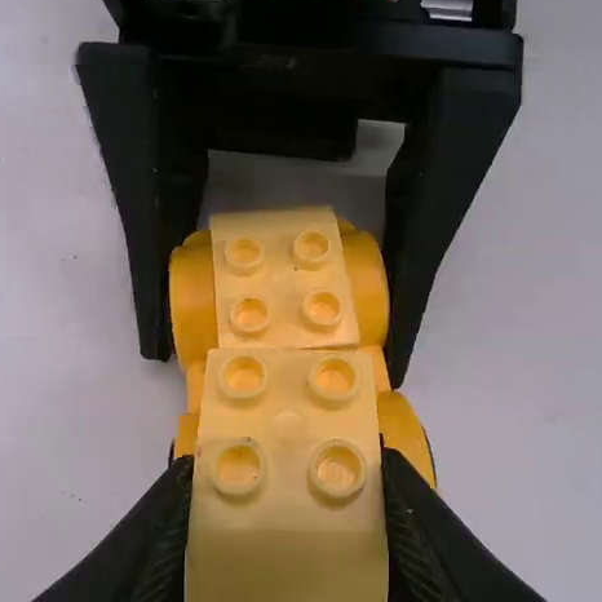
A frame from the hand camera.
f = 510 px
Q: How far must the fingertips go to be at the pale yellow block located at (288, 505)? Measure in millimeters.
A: approx 14 millimeters
